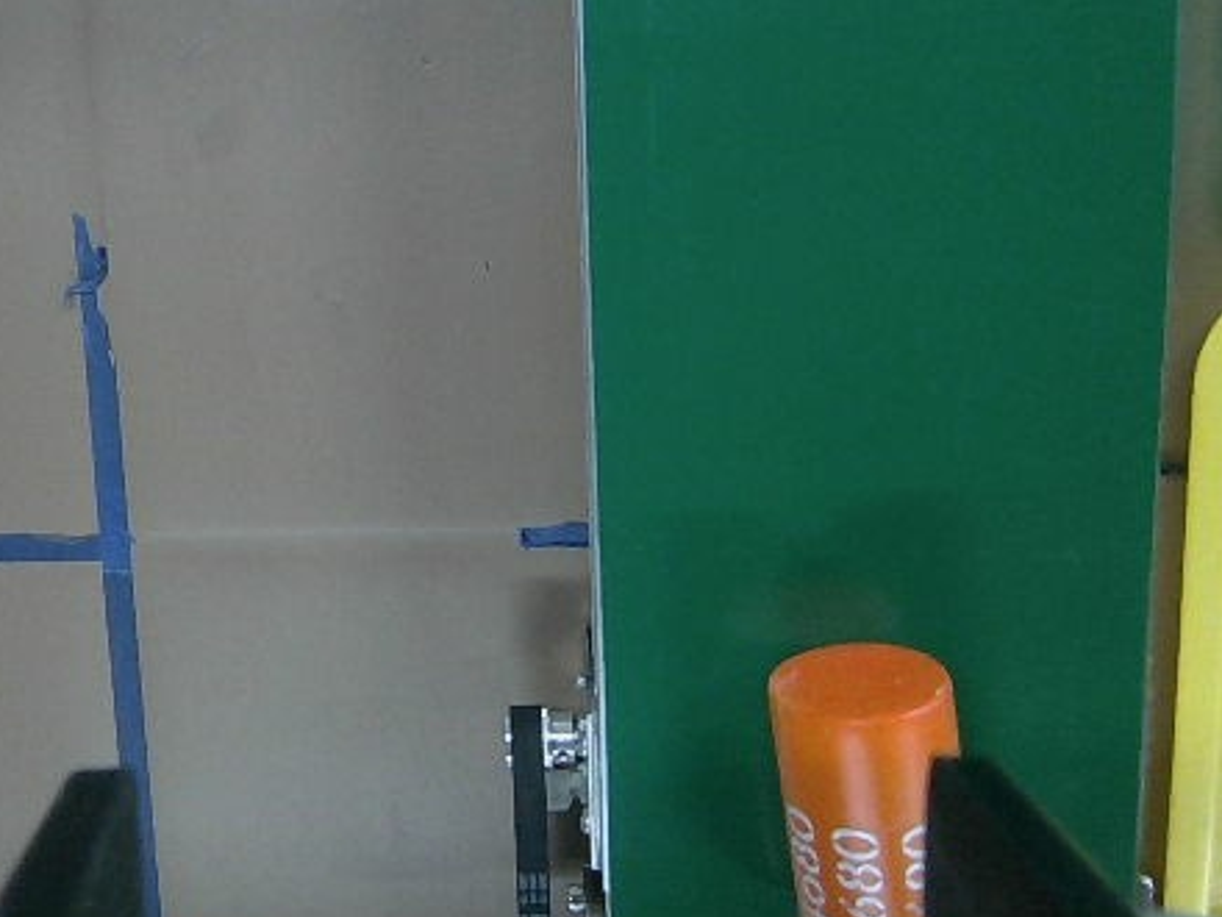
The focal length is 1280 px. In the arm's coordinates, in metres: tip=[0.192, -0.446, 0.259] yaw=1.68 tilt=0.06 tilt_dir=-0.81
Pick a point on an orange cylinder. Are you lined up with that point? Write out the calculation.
Orange cylinder: pixel (859, 709)
Spot straight below the gripper: (509, 402)
Offset right in the image: about 0.080 m
Offset up in the image: about -0.050 m
Image right, in the arm's axes = (cos(yaw), sin(yaw)) = (cos(1.68), sin(1.68)) = (-0.109, 0.994)
Image up, in the arm's axes = (-sin(yaw), cos(yaw)) = (-0.994, -0.109)
Move = offset right * image right + offset up * image up = 0.080 * (-0.109, 0.994) + (-0.050) * (-0.994, -0.109) = (0.041, 0.085) m
Goal = tip + move = (0.192, -0.446) + (0.041, 0.085) = (0.233, -0.361) m
Distance to move = sqrt(0.041^2 + 0.085^2) = 0.094 m
Lined up (within 0.02 m)? 0.094 >= 0.02, so no
